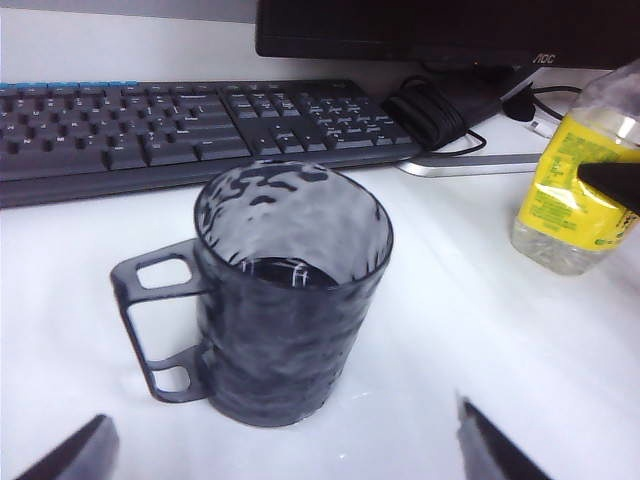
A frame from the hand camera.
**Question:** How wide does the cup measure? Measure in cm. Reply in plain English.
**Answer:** The width of the cup is 8.0 centimetres.

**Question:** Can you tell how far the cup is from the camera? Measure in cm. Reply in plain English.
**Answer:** The z-distance from the camera to the cup is 14.8 centimetres.

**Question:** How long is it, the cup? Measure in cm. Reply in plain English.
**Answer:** The overall length of the cup works out to 11.8 centimetres.

